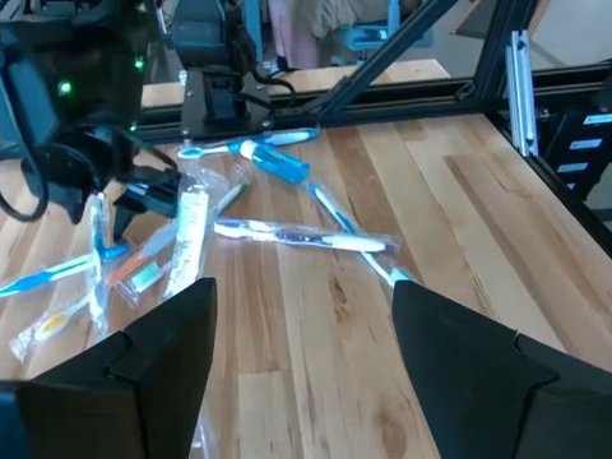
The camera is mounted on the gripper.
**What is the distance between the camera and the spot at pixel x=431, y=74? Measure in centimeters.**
67.4 centimeters

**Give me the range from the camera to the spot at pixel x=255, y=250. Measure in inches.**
16.7 inches

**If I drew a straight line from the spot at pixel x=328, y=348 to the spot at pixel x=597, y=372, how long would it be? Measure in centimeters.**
29.4 centimeters

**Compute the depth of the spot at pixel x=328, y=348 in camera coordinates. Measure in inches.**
13.7 inches

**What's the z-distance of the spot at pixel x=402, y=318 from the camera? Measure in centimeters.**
10.3 centimeters

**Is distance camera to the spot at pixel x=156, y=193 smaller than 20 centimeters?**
no

